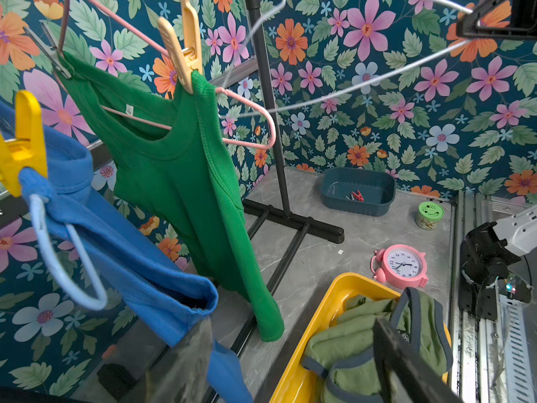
Q: Align with the yellow clothespin at (x=186, y=57): left or right?
A: Left
Q: How far past the fingertips, in the pointing direction, is the yellow clothespin at (x=186, y=57)?
A: 15 cm
